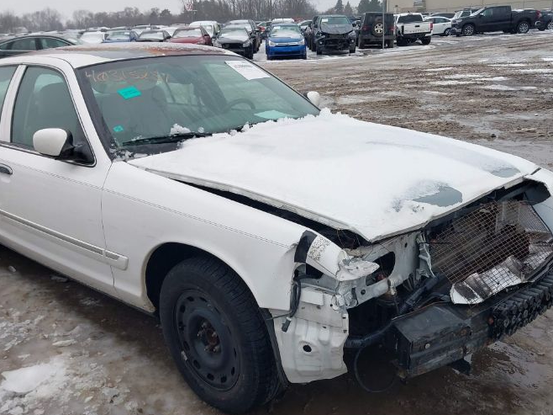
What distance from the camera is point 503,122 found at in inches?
347

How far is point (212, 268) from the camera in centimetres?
247

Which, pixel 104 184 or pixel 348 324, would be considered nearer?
pixel 348 324

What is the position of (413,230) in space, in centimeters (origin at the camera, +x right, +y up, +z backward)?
(58, -10, -234)

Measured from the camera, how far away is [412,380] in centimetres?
290

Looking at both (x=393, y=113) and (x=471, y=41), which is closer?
(x=393, y=113)

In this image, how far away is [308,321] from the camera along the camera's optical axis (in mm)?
2193

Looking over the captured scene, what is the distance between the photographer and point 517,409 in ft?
8.66

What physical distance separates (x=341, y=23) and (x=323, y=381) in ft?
78.5

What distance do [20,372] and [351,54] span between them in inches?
925

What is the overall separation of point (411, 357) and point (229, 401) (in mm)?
907

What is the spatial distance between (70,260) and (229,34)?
20.7 metres

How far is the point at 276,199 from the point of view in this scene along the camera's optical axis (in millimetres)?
2375

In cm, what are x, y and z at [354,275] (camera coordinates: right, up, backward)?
(30, -26, -211)

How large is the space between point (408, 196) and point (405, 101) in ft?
29.3

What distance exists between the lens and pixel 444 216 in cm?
250

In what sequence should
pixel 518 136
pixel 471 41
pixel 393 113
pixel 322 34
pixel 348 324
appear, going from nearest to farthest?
pixel 348 324 < pixel 518 136 < pixel 393 113 < pixel 322 34 < pixel 471 41

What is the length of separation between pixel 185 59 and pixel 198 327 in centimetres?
192

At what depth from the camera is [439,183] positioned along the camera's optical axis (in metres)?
2.63

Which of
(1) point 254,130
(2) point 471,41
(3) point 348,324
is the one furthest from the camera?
(2) point 471,41

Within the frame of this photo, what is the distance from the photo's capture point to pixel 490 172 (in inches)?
114

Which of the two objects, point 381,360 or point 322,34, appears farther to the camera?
point 322,34

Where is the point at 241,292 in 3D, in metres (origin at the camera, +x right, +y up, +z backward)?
(-0.15, -0.37, -2.38)
